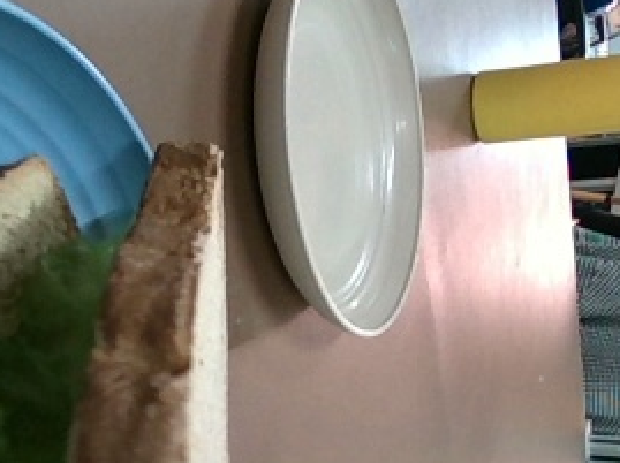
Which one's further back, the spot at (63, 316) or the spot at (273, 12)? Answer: the spot at (273, 12)
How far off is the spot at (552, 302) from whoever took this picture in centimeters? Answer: 124.3 cm
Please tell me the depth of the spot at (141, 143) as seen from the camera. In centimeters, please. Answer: 26.7 cm
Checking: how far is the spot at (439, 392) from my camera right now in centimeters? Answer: 67.5 cm
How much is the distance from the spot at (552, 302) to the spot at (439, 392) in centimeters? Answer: 61.3 cm
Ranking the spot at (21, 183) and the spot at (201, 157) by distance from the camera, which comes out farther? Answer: the spot at (21, 183)
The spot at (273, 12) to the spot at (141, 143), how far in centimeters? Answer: 14.7 cm
